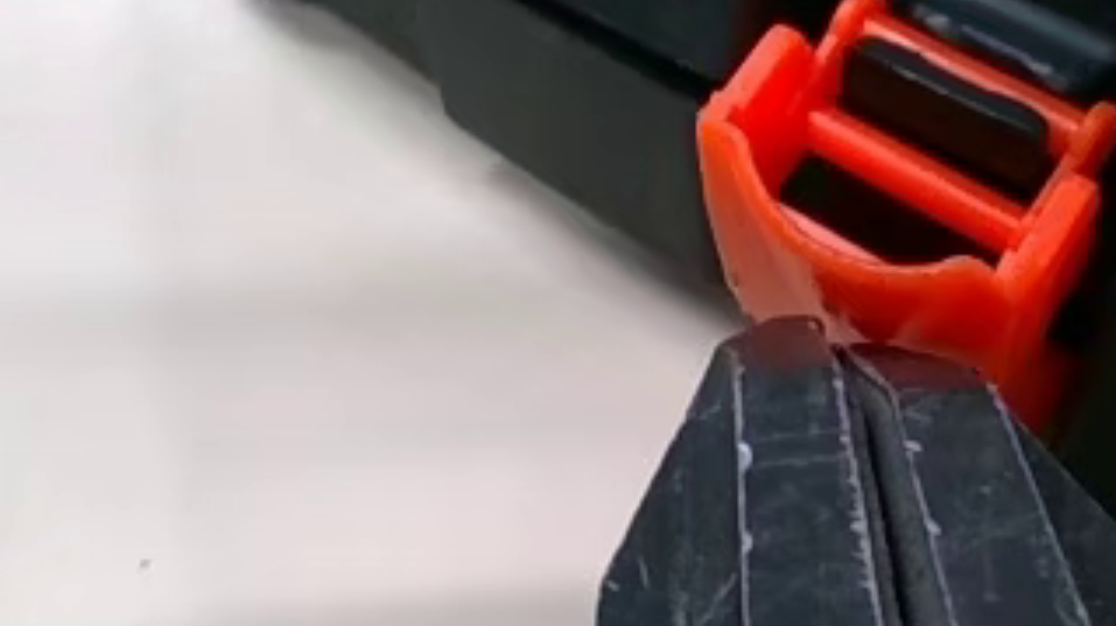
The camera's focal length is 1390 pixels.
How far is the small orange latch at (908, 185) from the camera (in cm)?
10.2
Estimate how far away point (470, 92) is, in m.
0.154
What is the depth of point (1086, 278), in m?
0.110
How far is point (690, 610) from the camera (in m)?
0.065
